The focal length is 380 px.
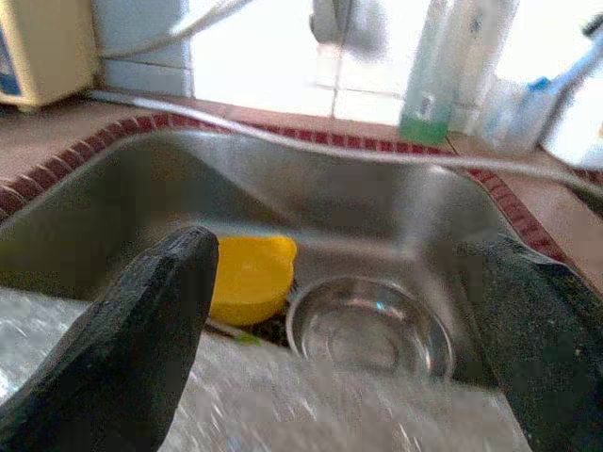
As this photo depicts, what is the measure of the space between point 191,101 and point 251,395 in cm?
42.1

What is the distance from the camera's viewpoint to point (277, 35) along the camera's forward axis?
0.444 metres

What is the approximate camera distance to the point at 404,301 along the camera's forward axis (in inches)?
16.10

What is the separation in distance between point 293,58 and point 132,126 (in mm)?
203

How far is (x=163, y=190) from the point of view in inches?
17.30

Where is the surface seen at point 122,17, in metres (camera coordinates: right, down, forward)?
(-0.212, -0.240, 0.444)

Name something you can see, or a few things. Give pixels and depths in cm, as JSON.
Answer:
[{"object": "yellow bowl", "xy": [247, 279], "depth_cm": 36.2}, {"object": "steel bowl", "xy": [369, 325], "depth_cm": 39.5}]

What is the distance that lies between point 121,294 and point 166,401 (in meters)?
0.023

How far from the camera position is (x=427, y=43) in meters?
0.403

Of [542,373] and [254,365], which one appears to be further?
[254,365]

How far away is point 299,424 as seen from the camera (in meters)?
0.121

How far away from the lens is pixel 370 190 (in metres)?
0.439

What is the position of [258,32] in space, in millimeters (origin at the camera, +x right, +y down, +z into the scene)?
(-51, -221, 444)

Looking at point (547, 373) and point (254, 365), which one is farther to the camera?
point (254, 365)

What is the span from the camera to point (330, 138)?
16.93 inches

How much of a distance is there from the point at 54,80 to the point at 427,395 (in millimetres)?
409

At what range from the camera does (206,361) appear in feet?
0.438

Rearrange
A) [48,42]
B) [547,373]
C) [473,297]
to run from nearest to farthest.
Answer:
[547,373], [473,297], [48,42]
